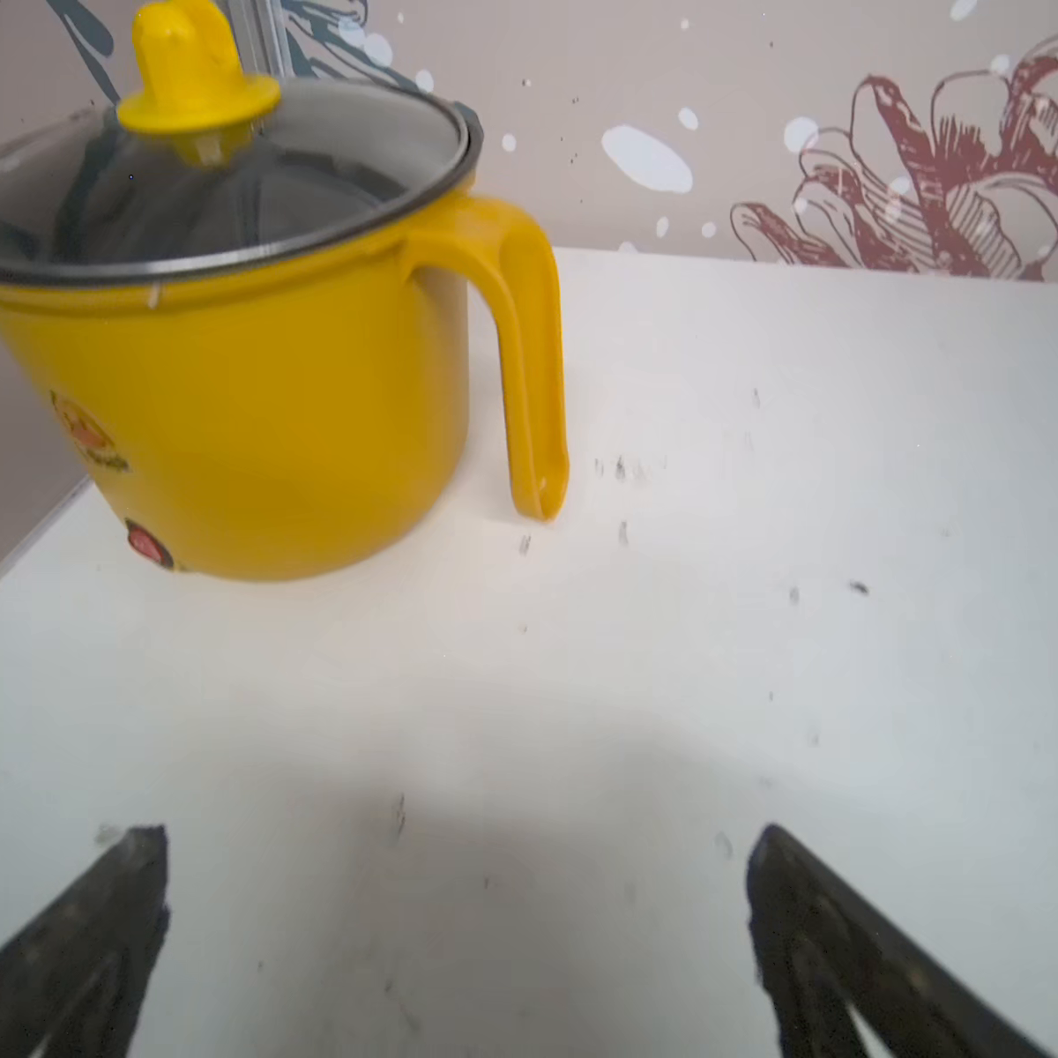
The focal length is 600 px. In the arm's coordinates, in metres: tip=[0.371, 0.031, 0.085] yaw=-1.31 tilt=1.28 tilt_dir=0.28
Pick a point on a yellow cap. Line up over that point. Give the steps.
Yellow cap: at (199, 93)
Going straight down, the gripper lands at: (462, 968)
Offset right in the picture ≈ -0.071 m
Offset up in the picture ≈ 0.169 m
Picture right, in the arm's axes = (cos(yaw), sin(yaw)) = (cos(-1.31), sin(-1.31)) = (0.258, -0.966)
Picture up, in the arm's axes = (-sin(yaw), cos(yaw)) = (0.966, 0.258)
Move = offset right · picture right + offset up · picture up = -0.071 · (0.258, -0.966) + 0.169 · (0.966, 0.258) = (0.145, 0.112) m
Target = tip + move = (0.371, 0.031) + (0.145, 0.112) = (0.516, 0.143) m
Distance to move = √(0.145² + 0.112²) = 0.183 m
Lined up already (within 0.02 m)? 0.183 ≥ 0.02, so no
